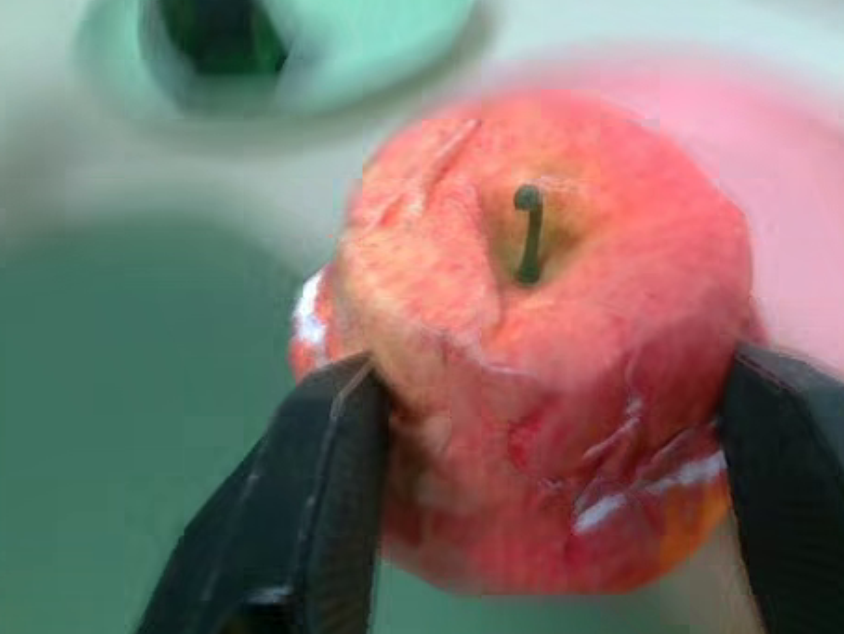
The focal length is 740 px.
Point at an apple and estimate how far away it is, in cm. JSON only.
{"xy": [538, 272], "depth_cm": 9.5}
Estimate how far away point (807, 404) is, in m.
0.07
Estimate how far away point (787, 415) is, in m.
0.08
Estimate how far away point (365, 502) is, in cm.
8.0
